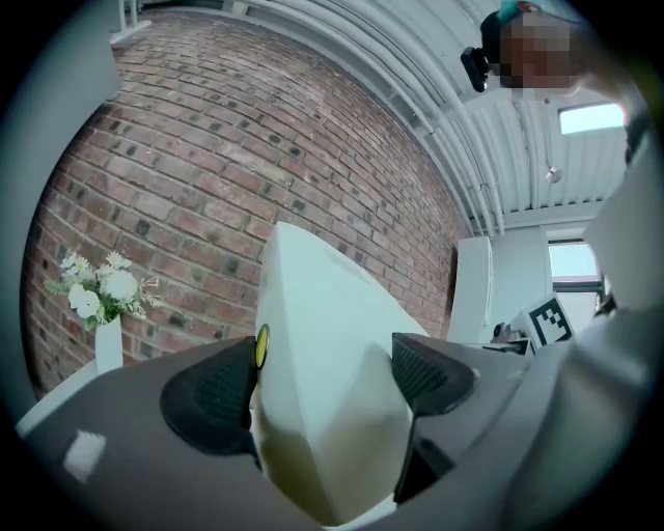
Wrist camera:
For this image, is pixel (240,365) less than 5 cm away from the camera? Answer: no
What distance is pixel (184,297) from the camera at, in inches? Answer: 11.6 in
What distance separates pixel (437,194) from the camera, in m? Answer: 1.072 m
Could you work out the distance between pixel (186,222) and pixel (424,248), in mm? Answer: 1100 mm
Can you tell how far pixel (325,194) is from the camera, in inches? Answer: 20.2 in
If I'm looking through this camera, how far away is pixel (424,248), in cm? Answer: 87.4 cm
